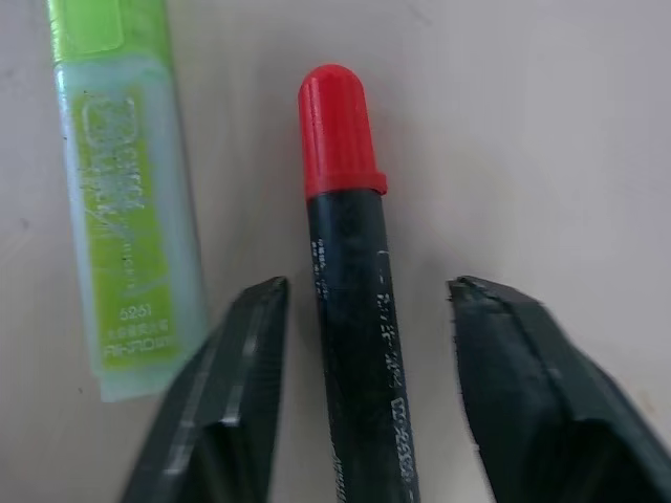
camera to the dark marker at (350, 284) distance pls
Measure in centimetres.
About 9.3 centimetres.

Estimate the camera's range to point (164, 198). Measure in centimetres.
About 9.2 centimetres.

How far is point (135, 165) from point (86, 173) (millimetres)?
About 11 millimetres.

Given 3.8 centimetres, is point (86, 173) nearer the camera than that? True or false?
False.

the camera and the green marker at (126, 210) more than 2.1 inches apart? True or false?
True.

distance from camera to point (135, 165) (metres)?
About 0.091 metres.

